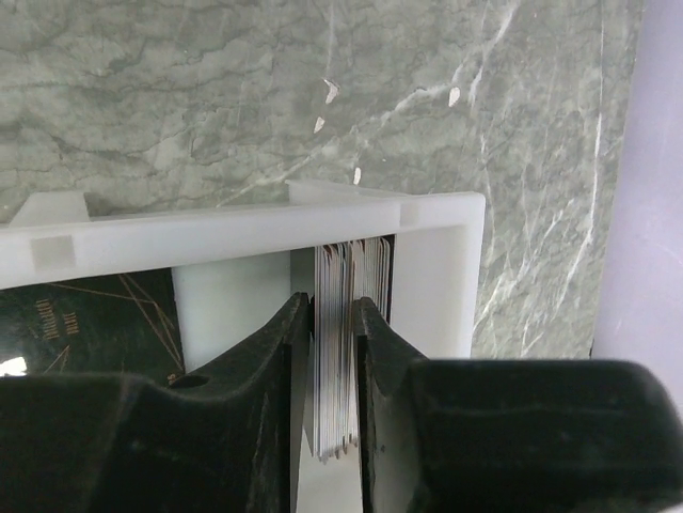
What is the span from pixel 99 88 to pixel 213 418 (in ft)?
0.45

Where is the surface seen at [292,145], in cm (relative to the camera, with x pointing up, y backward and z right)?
(4.7, -18.5, -2.5)

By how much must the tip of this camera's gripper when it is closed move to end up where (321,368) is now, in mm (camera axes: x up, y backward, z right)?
(-26, -8, -7)

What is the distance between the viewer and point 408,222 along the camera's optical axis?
0.14m

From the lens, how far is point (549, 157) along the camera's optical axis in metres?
0.29

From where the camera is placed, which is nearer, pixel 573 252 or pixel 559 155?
pixel 559 155

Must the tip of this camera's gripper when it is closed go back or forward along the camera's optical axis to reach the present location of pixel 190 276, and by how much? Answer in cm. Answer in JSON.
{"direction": "forward", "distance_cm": 3.1}

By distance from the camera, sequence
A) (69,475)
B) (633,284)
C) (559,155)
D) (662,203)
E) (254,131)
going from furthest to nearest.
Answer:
(633,284)
(662,203)
(559,155)
(254,131)
(69,475)

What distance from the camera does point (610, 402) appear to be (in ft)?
0.10

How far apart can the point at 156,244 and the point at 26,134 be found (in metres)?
0.08

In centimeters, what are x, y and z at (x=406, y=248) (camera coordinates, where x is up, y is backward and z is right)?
(0.2, -16.4, 2.2)

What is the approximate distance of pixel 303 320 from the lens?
13.6cm

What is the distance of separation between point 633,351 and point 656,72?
0.26 metres

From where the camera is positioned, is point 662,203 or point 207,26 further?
point 662,203

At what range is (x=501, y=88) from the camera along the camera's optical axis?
0.814ft

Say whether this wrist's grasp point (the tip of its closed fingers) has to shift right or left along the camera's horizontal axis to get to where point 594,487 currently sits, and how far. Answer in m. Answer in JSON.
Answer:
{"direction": "right", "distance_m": 0.020}

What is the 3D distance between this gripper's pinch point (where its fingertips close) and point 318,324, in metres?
0.01

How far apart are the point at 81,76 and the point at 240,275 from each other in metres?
0.10

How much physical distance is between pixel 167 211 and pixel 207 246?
0.07m

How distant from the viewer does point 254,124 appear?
17.4 cm

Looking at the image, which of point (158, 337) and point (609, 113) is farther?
point (609, 113)

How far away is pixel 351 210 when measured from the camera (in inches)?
4.96

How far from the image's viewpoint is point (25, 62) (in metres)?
0.13

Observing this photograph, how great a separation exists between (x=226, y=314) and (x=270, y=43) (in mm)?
119

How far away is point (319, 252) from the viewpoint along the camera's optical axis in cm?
14.5

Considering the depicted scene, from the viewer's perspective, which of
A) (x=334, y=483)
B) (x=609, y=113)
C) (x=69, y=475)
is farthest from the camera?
(x=609, y=113)

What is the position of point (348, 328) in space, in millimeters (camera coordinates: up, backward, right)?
(-28, -159, 0)
